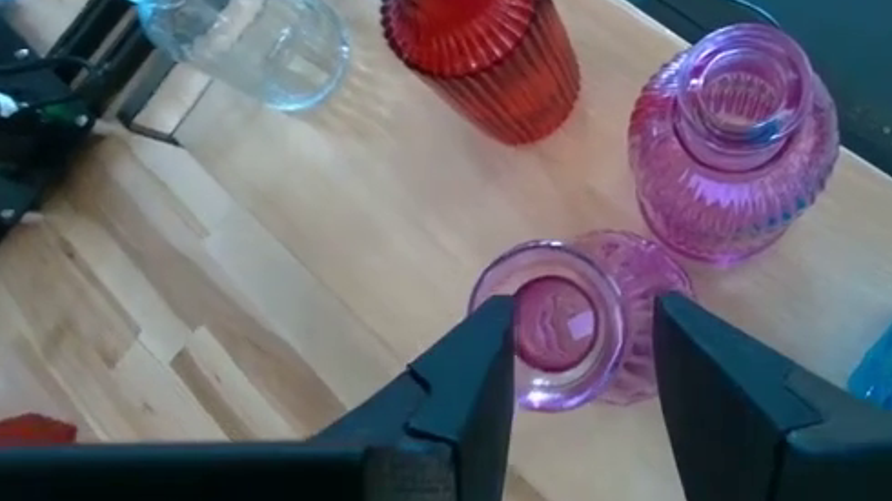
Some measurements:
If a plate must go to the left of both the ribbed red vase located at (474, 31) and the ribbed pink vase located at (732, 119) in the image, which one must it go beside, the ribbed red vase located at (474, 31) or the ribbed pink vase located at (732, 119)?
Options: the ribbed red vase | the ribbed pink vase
the ribbed red vase
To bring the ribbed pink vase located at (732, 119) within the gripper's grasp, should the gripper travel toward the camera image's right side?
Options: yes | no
yes
